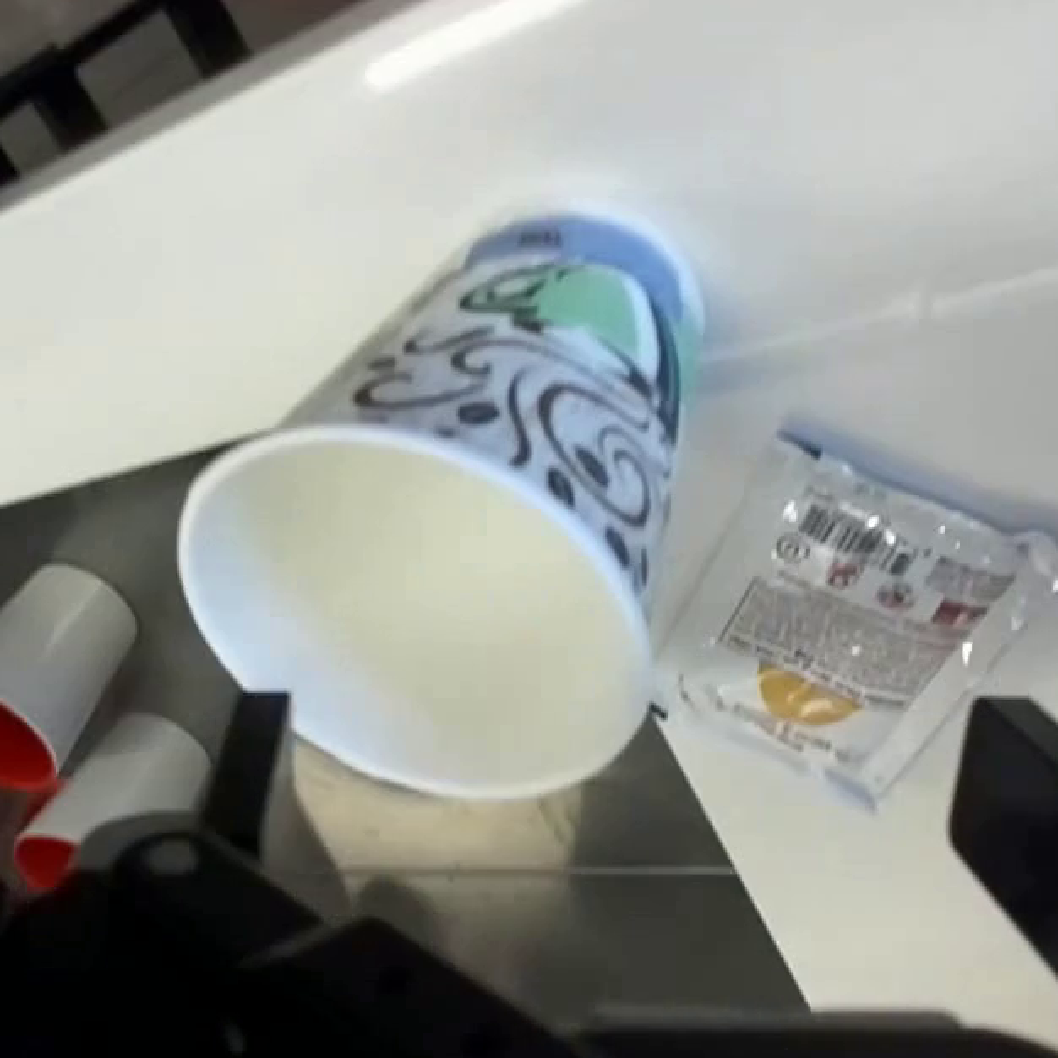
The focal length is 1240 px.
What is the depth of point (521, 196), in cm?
27.4
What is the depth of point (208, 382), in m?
0.35
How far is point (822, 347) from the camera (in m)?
0.27
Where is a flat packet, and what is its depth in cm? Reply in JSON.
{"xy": [852, 622], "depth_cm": 30.9}
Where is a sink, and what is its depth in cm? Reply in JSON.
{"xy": [651, 918], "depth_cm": 71.1}
